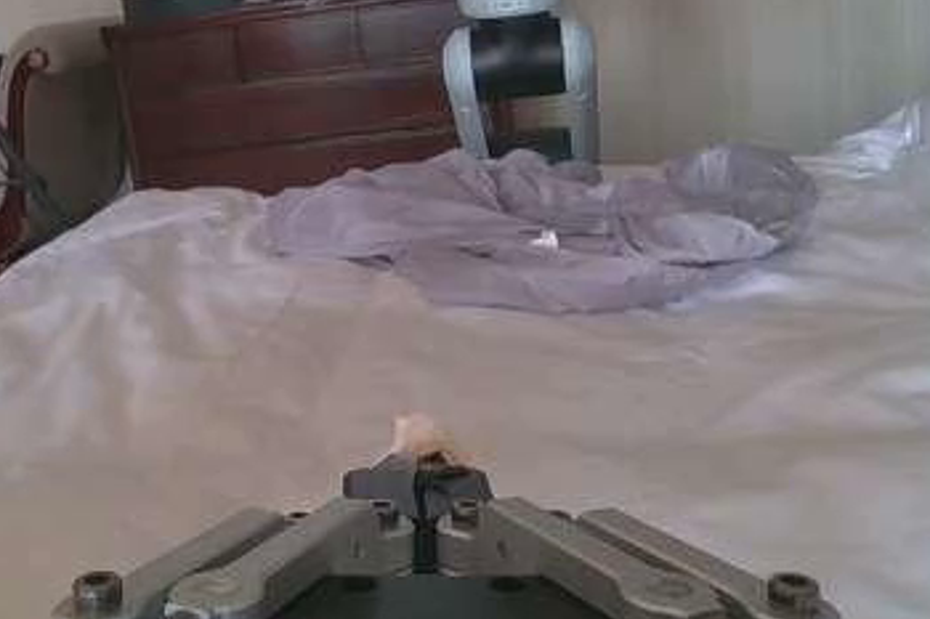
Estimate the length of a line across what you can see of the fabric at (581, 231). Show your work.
Actual span ≈ 57.2 cm
Opposite edges: (272, 237), (801, 227)
Apparent span = sqrt((801 - 272)^2 + (237 - 227)^2) = 529 px
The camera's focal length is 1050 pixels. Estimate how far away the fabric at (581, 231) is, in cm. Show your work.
Distance = focal length * actual span / apparent span = 1050 * 57.2 / 529 = 113.5 cm
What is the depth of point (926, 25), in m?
3.145
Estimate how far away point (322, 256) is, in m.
1.163
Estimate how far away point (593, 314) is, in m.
0.910
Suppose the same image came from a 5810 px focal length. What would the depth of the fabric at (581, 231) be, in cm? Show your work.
Distance = focal length * actual span / apparent span = 5810 * 57.2 / 529 = 628.2 cm
